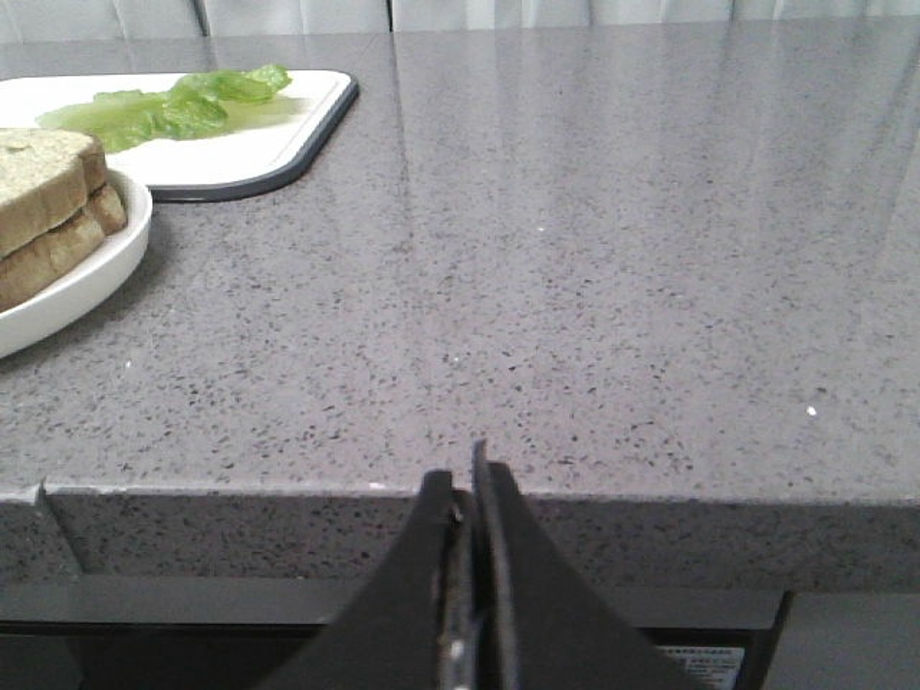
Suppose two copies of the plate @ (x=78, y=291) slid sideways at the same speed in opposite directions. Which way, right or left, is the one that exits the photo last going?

Right

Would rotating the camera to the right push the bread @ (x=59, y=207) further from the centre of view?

Yes

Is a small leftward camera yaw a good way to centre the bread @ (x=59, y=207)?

Yes

